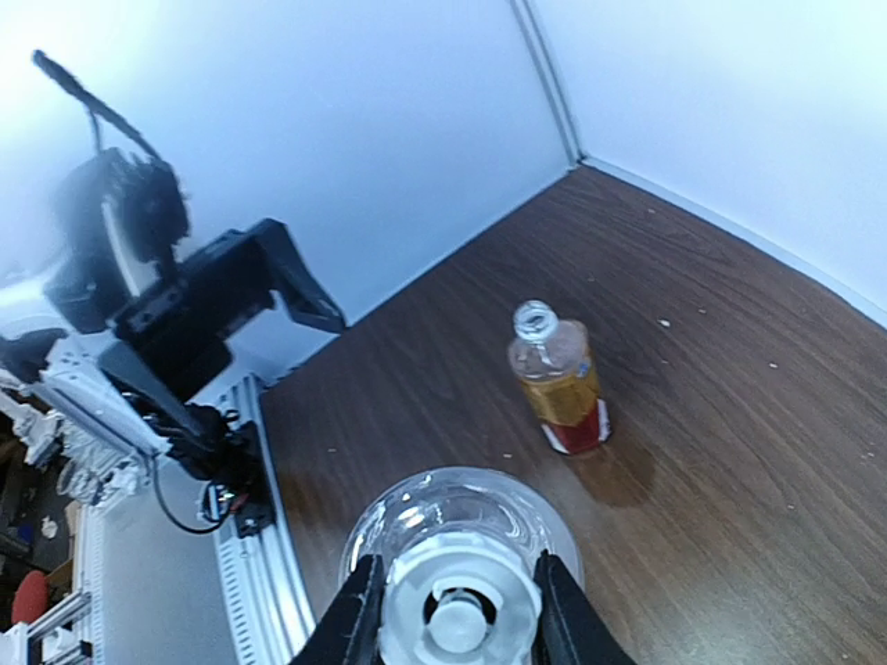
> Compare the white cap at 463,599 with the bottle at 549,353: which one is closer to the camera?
The white cap
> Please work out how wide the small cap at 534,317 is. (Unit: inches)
1.3in
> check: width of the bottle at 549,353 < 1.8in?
No
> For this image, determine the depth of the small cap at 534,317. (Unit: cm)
36.3cm
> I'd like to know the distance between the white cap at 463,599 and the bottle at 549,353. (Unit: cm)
30.6cm
